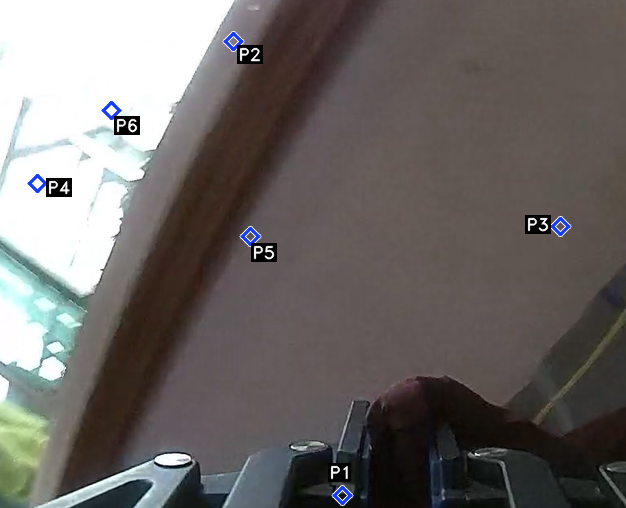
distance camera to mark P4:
29.4 inches
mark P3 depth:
21.1 inches
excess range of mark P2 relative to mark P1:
18.4 inches
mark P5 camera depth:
23.9 inches
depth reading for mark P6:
26.6 inches
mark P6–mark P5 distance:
9.6 inches
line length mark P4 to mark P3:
25.2 inches
